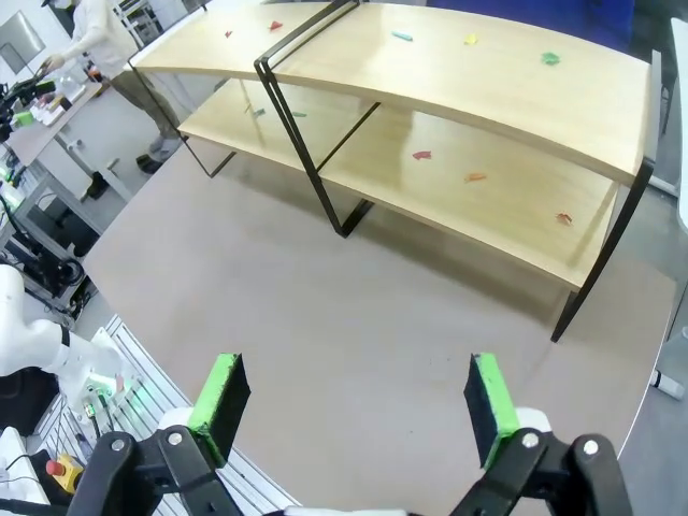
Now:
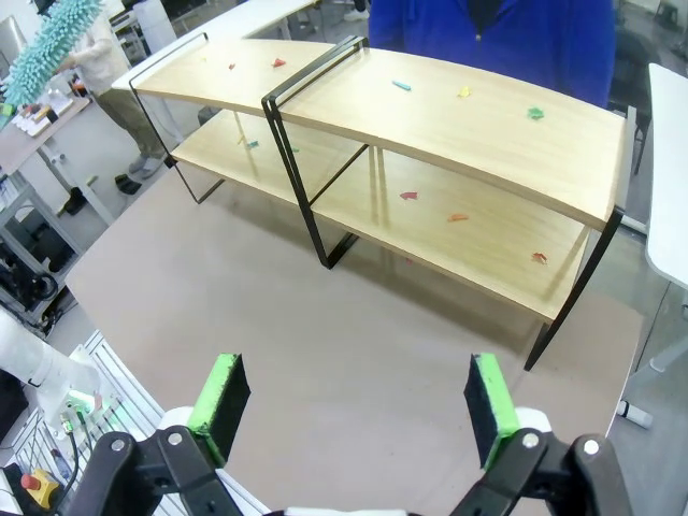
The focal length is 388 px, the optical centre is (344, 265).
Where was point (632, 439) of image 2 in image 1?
[664, 411]
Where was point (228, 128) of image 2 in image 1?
[234, 98]
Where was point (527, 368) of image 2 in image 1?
[554, 339]
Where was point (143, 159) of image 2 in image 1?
[163, 138]
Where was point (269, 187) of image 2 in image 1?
[276, 155]
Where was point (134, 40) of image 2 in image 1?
[147, 22]
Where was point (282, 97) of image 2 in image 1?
[275, 58]
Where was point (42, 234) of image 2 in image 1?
[66, 221]
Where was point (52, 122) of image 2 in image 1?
[66, 109]
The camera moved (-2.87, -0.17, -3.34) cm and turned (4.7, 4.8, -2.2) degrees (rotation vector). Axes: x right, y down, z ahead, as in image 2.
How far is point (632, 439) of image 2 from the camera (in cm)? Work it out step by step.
In image 1: (664, 411)
Lens distortion: too large to triangulate
Depth by eye ≈ 102.3 cm
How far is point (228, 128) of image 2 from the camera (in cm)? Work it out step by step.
In image 1: (234, 98)
Lens distortion: too large to triangulate
Depth by eye ≈ 79.5 cm
